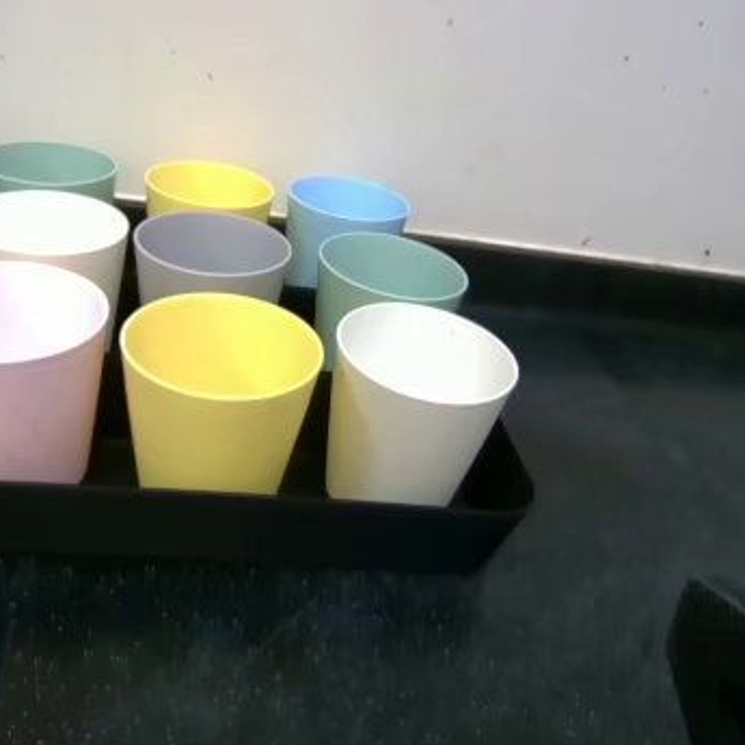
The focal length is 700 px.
The yellow cup at (219,348) lies at roughly 29 cm from the camera.
The white cup at (426,376) lies at roughly 31 cm from the camera.
The black tray lies at roughly 26 cm from the camera.
Measured across, the yellow cup at (219,348) comes to 6 cm.
To grasp the white cup at (426,376), the gripper must open about 6 cm.
